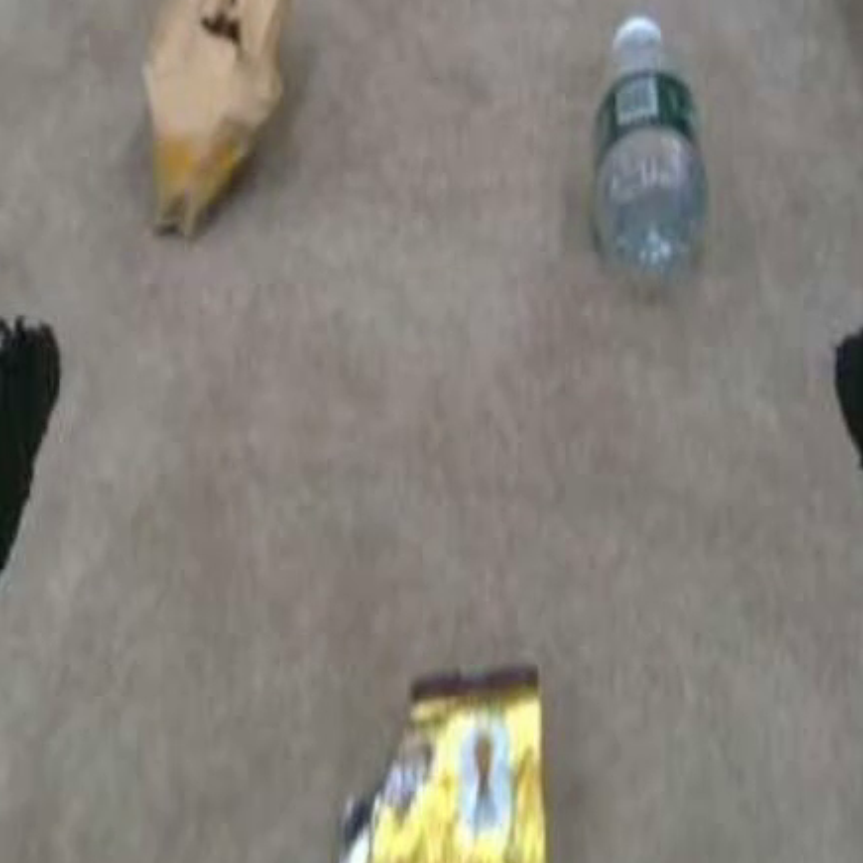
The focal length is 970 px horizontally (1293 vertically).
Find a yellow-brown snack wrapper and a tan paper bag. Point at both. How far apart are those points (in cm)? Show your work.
Yellow-brown snack wrapper: at (457, 840), depth ≈ 33.0 cm
Tan paper bag: at (219, 68), depth ≈ 56.3 cm
Offset in the image plane ≈ 28.0 cm
Depth offset = 56.3 - 33.0 = 23.3 cm
Distance = √(offset in the image plane² + depth offset²) = √(28.0² + 23.3²) = 36.4 cm
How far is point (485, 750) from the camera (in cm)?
34.7
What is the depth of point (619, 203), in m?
0.488
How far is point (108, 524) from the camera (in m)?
0.433
